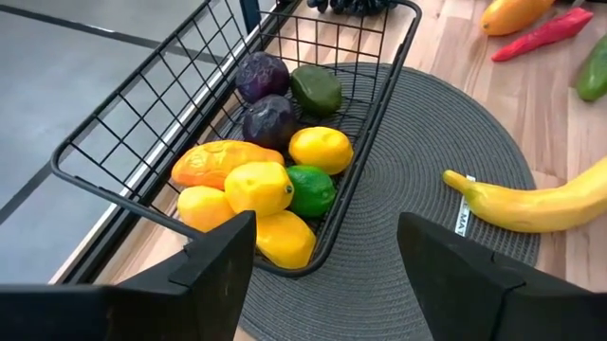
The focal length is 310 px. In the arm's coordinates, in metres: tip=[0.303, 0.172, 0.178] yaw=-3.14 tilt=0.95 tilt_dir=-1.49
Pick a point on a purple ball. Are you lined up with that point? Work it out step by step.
Purple ball: pixel (262, 74)
Going straight down, the gripper lands at: (340, 317)
Gap right in the picture ≈ -0.075 m
Gap up in the picture ≈ 0.251 m
Picture right, in the arm's axes = (cos(yaw), sin(yaw)) = (cos(-3.14), sin(-3.14)) = (-1.000, -0.002)
Picture up, in the arm's axes = (-sin(yaw), cos(yaw)) = (0.002, -1.000)
Move = gap right · picture right + gap up · picture up = -0.075 · (-1.000, -0.002) + 0.251 · (0.002, -1.000) = (0.076, -0.251) m
Target = tip + move = (0.303, 0.172) + (0.076, -0.251) = (0.379, -0.079) m
Length of the move = √(0.076² + (-0.251)²) = 0.262 m
Lined up (within 0.02 m)? 0.262 ≥ 0.02, so no
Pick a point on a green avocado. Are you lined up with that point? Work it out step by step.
Green avocado: pixel (315, 83)
Going straight down, the gripper lands at: (340, 317)
Gap right in the picture ≈ -0.015 m
Gap up in the picture ≈ 0.256 m
Picture right, in the arm's axes = (cos(yaw), sin(yaw)) = (cos(-3.14), sin(-3.14)) = (-1.000, -0.002)
Picture up, in the arm's axes = (-sin(yaw), cos(yaw)) = (0.002, -1.000)
Move = gap right · picture right + gap up · picture up = -0.015 · (-1.000, -0.002) + 0.256 · (0.002, -1.000) = (0.016, -0.256) m
Target = tip + move = (0.303, 0.172) + (0.016, -0.256) = (0.319, -0.084) m
Length of the move = √(0.016² + (-0.256)²) = 0.256 m
Lined up (within 0.02 m)? 0.256 ≥ 0.02, so no
